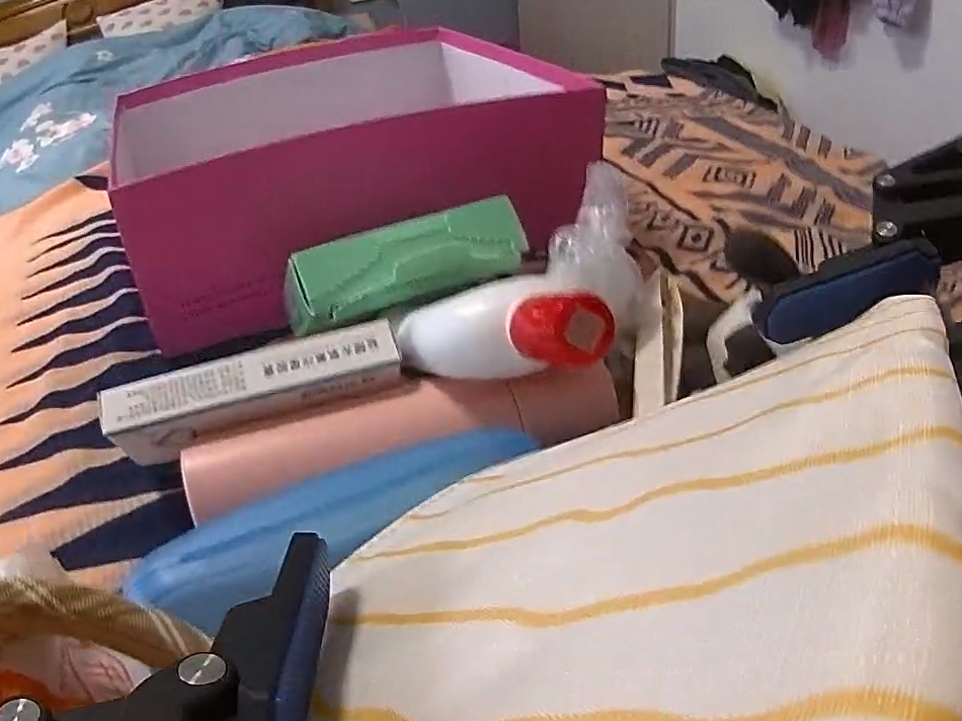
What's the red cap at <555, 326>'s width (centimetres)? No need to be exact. Looks like 2 cm.
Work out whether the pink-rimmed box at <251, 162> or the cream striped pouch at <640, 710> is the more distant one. The pink-rimmed box is further.
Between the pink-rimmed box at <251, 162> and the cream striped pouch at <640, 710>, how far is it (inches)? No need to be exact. approx 11 in
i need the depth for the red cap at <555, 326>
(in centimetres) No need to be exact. Looks like 18 cm.
